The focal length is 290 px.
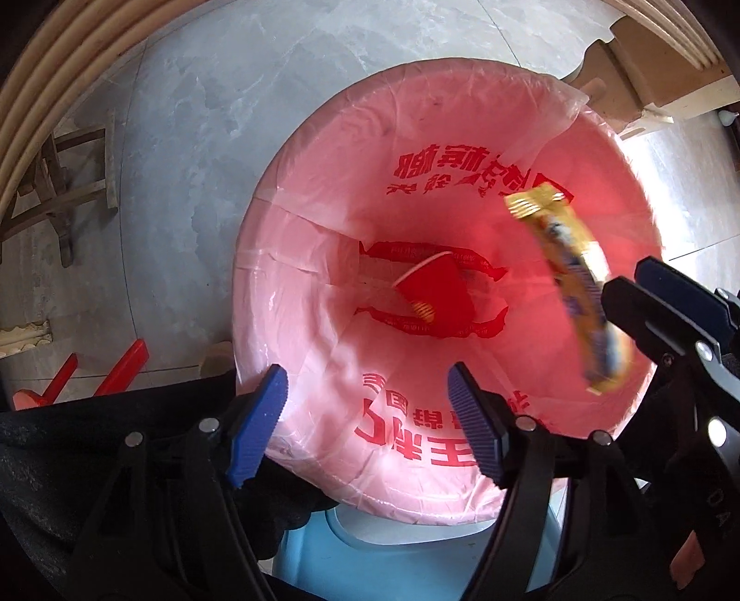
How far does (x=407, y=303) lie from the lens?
0.35 metres

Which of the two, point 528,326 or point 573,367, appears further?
point 528,326

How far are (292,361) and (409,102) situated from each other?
0.14 meters

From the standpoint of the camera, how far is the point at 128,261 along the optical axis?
38.2 centimetres

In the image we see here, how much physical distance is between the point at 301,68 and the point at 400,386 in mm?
490

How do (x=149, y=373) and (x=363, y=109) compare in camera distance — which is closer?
(x=363, y=109)

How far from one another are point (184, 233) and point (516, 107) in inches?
18.12

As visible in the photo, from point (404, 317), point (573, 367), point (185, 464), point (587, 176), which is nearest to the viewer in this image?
point (185, 464)

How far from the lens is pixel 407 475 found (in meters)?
0.15

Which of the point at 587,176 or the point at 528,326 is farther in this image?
the point at 528,326

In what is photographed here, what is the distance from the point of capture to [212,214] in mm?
375

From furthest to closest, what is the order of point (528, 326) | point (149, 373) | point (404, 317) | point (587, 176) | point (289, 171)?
point (149, 373), point (404, 317), point (528, 326), point (587, 176), point (289, 171)

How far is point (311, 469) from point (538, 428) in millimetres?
104

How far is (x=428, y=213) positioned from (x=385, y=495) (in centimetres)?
25.1

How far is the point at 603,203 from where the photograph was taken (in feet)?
0.45

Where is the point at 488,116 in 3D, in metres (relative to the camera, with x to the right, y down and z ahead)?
(0.069, -0.105, 0.131)

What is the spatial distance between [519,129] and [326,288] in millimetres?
177

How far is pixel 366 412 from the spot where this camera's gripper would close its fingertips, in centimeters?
6.5

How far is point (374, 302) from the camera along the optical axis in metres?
0.34

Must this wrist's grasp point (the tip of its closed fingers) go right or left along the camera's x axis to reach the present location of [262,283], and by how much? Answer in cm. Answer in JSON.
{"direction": "left", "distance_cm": 4.6}

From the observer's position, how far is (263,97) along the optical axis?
0.35 meters

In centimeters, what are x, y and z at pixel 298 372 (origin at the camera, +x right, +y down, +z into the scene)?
(-3.8, 4.0, 14.3)

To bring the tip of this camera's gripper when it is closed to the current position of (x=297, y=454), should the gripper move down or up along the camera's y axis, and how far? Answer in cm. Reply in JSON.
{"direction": "down", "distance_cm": 4.0}

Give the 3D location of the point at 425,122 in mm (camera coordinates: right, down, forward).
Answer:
(31, -100, 138)

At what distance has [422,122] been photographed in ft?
0.45

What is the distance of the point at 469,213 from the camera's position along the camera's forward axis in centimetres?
27.1

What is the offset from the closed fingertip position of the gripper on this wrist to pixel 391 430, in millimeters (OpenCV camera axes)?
(15, 59, 53)
